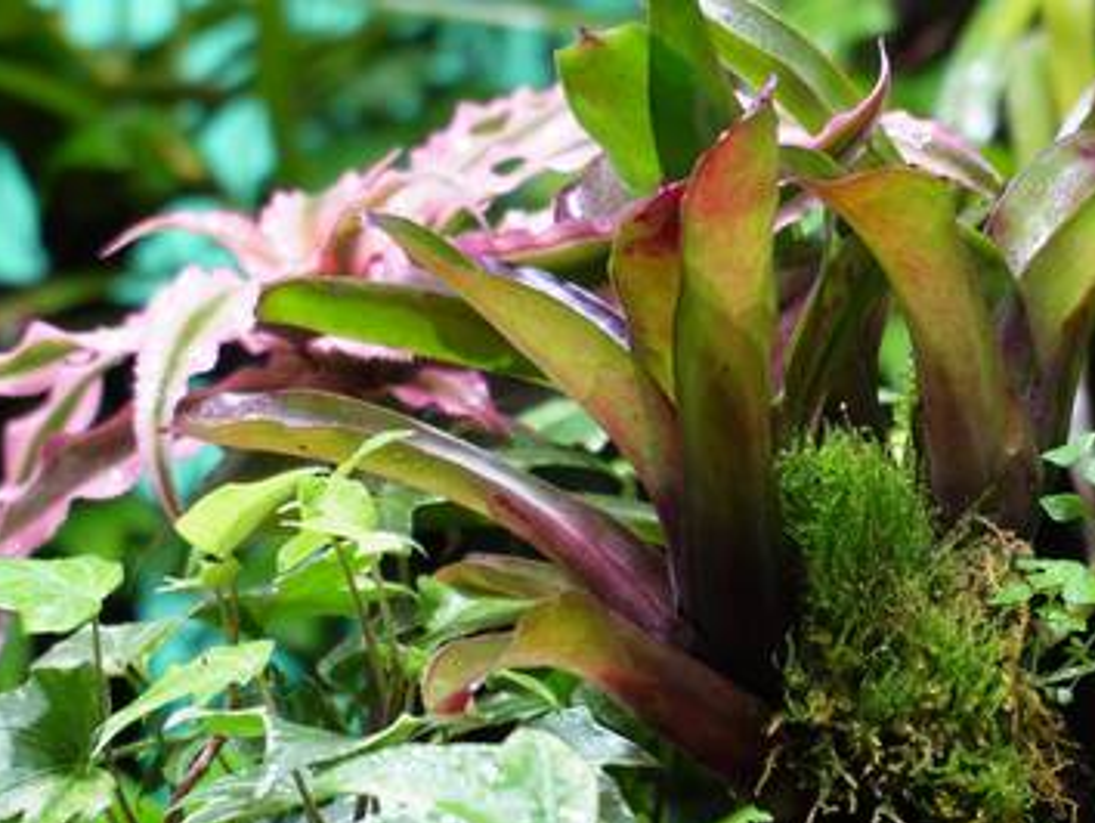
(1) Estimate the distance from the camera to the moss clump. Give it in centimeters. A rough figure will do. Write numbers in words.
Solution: Sixty-three centimetres.
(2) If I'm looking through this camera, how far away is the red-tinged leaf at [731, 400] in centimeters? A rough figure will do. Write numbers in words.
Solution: Sixty-four centimetres.
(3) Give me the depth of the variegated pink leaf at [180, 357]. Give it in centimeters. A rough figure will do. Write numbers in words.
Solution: Seventy-three centimetres.
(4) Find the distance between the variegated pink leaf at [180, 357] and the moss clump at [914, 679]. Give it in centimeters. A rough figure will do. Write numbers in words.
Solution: Twenty-three centimetres.
